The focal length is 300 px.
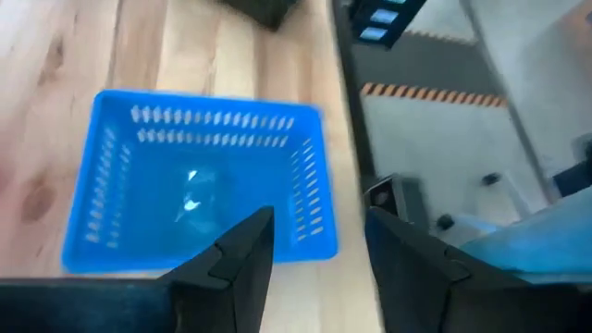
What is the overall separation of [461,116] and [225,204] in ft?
5.701

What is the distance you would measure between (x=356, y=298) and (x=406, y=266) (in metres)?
0.189

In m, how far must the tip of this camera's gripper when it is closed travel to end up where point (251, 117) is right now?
0.148

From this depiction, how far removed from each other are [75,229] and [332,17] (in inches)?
13.99

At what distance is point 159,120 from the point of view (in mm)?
225

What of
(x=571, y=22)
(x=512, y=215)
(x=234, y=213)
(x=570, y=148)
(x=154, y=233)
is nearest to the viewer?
(x=154, y=233)

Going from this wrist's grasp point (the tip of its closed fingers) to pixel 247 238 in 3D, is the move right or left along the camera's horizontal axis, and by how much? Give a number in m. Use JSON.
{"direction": "left", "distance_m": 0.023}

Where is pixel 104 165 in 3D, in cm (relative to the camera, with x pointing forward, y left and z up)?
(19.2, 12.5, 0.3)

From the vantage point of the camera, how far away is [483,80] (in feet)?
6.044

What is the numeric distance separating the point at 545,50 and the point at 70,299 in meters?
2.963

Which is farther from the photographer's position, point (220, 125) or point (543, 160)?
point (543, 160)

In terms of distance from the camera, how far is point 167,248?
221mm

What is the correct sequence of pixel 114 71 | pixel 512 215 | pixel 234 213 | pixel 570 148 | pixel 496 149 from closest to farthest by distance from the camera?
pixel 234 213 → pixel 114 71 → pixel 512 215 → pixel 496 149 → pixel 570 148

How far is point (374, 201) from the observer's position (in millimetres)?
256

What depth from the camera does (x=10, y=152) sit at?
0.727 ft

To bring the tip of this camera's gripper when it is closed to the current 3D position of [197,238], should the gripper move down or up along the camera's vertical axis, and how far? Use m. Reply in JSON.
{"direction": "down", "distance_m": 0.034}

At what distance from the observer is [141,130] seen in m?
0.228

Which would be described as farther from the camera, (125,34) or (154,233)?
(125,34)

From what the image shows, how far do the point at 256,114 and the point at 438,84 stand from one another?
1.755 metres

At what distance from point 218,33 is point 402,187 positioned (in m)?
0.247

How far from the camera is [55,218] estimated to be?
0.694ft

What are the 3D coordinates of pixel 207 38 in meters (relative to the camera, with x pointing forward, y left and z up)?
(0.314, 0.095, 0.138)

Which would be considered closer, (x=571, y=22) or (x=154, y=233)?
(x=154, y=233)

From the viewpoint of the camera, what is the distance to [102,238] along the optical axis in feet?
0.600

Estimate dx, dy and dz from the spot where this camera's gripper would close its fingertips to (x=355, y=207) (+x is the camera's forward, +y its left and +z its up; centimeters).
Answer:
(16.7, -4.3, -1.6)

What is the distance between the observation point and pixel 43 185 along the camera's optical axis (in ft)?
0.716

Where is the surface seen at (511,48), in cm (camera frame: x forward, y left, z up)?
(208.0, -150.1, 84.9)
